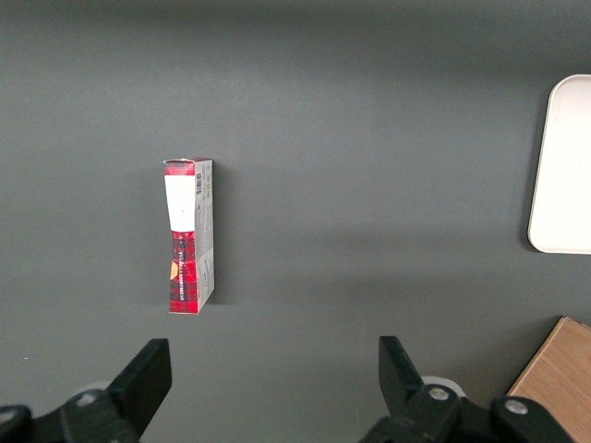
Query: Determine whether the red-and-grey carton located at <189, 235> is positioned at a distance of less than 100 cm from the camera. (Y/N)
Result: Y
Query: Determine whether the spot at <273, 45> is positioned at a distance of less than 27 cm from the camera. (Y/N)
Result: N
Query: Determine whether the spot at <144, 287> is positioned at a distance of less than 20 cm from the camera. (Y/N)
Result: N
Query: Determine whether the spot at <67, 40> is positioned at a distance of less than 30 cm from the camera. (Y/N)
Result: N
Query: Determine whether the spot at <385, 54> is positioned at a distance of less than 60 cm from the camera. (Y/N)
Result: Y
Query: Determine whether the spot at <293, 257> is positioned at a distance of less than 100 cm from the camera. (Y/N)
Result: Y
